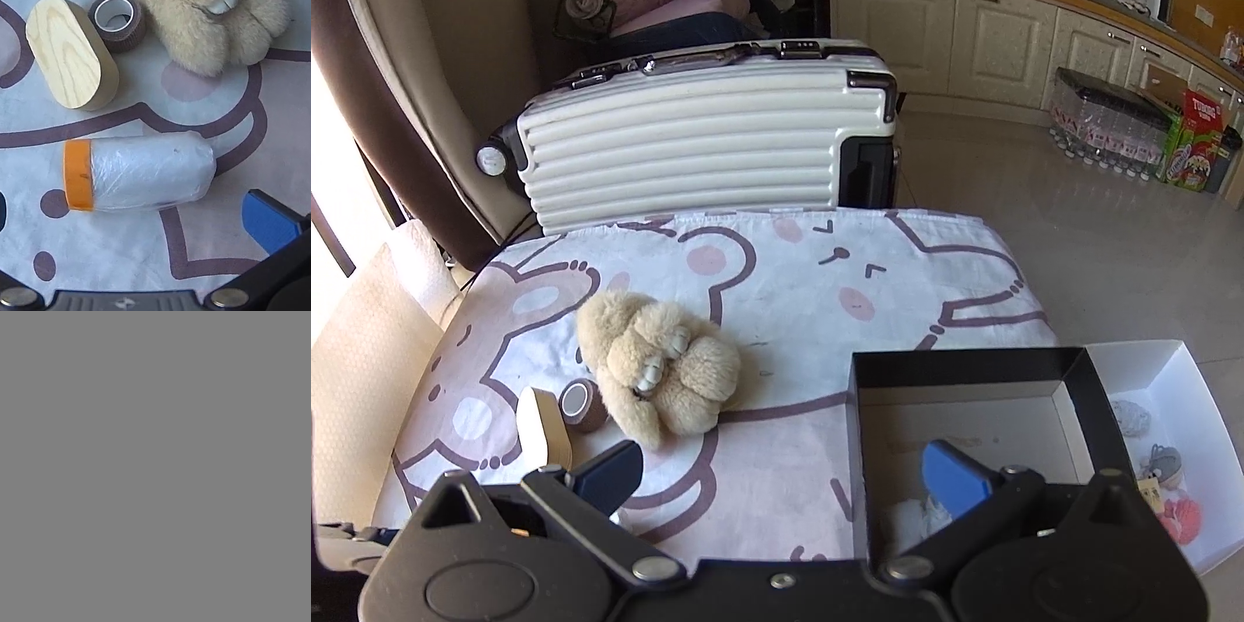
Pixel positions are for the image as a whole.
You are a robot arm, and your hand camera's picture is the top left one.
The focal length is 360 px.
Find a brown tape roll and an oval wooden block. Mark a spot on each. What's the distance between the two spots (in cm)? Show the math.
Brown tape roll: pixel (118, 20), depth: about 26.2 cm
Oval wooden block: pixel (69, 58), depth: about 23.9 cm
Offset in the image plane: about 4.6 cm
Depth offset = 26.2 - 23.9 = 2.3 cm
Straight-line distance = sqrt(offset in the image plane^2 + depth offset^2) = sqrt(4.6^2 + 2.3^2) = 5.1 cm
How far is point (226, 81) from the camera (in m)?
0.271
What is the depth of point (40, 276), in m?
0.213
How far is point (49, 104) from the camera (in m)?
0.258
